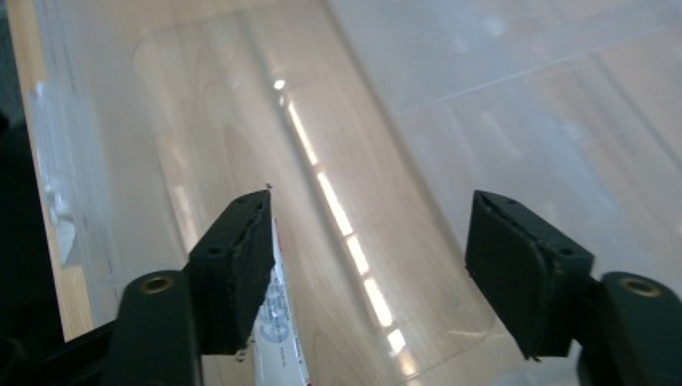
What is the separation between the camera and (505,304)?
81 mm

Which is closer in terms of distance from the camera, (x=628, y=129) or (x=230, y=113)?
(x=230, y=113)

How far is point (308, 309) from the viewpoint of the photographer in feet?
0.70

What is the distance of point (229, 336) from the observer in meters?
0.07

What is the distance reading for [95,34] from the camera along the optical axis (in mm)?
269

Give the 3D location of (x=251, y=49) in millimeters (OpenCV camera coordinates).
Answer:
(-71, -115, 278)

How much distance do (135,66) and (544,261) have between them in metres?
0.29

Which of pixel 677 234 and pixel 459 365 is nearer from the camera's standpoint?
pixel 459 365

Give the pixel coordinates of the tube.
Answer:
(280, 333)

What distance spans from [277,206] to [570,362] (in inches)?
8.23

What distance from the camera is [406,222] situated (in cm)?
23.8

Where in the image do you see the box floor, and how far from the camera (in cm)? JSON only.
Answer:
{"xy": [386, 209], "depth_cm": 24.0}

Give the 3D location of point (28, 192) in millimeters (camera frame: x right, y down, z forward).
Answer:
(-215, 0, 239)

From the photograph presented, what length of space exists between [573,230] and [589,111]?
109 mm

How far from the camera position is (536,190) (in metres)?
0.26

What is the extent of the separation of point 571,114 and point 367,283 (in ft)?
0.72

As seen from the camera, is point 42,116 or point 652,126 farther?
point 652,126

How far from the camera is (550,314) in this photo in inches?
2.68

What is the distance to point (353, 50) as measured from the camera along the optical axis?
0.29 meters
